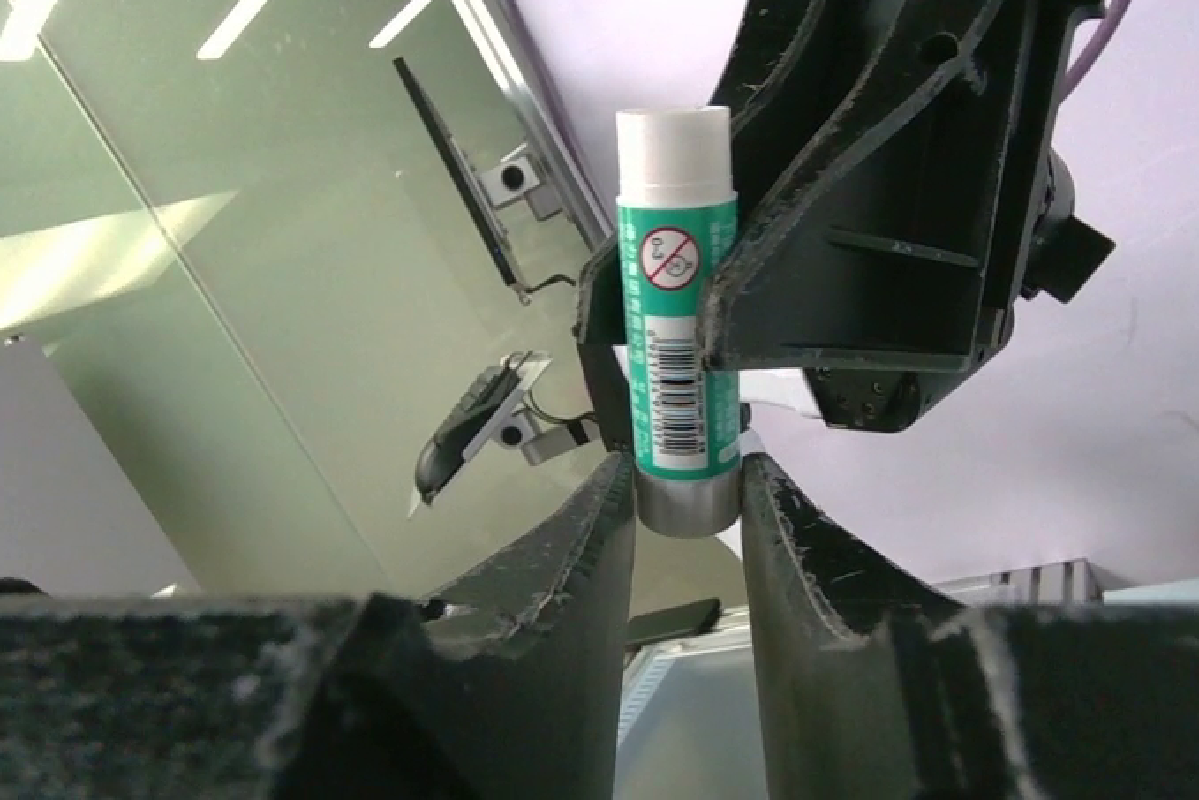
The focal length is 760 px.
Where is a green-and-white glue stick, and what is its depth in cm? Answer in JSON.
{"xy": [678, 218], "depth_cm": 11.4}
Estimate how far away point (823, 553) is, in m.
0.092
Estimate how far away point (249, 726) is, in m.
0.031
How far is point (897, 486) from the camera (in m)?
0.765
